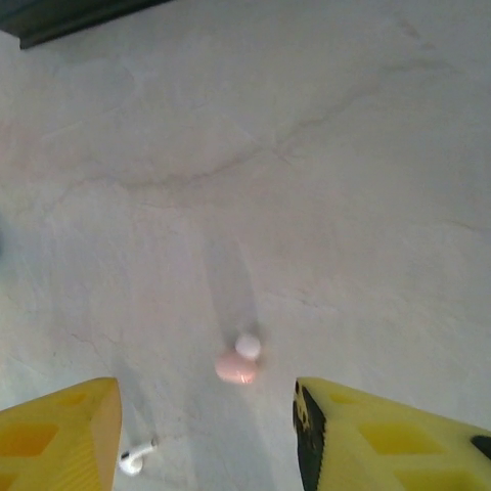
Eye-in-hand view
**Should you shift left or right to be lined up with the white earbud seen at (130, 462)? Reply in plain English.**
Left for the white earbud seen at (130, 462).

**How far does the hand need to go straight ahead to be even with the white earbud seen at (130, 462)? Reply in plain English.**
Still 9.6cm.

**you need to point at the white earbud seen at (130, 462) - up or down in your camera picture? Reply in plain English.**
I'd say down.

